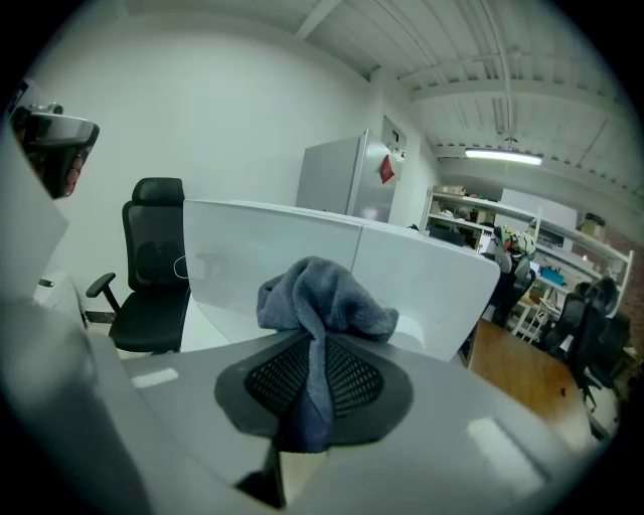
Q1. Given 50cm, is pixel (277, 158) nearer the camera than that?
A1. no

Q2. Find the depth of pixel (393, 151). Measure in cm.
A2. 136.6cm

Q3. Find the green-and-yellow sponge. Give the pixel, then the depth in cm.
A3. I don't see a green-and-yellow sponge.

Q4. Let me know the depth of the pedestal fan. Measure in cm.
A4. There isn't a pedestal fan in this view.

